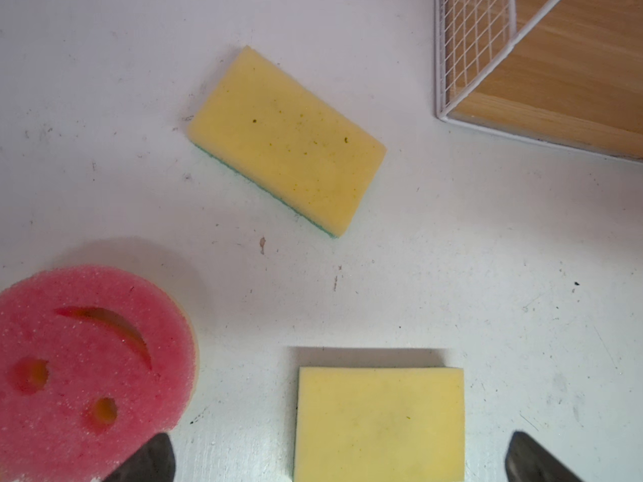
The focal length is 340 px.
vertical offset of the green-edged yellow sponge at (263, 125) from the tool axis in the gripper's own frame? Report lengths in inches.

Up by 2.5 in.

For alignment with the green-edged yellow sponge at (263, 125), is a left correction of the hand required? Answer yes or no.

Yes.

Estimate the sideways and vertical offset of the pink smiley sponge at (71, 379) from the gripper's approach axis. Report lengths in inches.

Left by 4.9 in, down by 1.2 in.

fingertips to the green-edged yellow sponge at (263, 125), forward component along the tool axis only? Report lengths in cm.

17.0 cm.

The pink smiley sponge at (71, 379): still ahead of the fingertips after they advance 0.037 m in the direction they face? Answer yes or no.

Yes.

